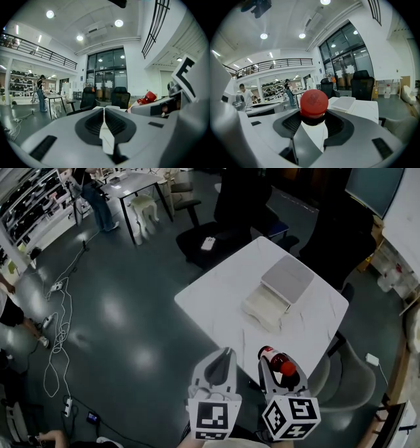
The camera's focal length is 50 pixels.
### Camera distance of the box @ x=343, y=102?
A. 0.96 m
B. 0.66 m
C. 0.32 m
D. 0.46 m
D.

### How much greater is the camera distance to the point at x=303, y=70 than to the point at x=351, y=63?
A. 1.81 m
B. 0.98 m
A.

### From the camera, how far is the point at x=308, y=59?
A. 2.39 m
B. 4.85 m
B.

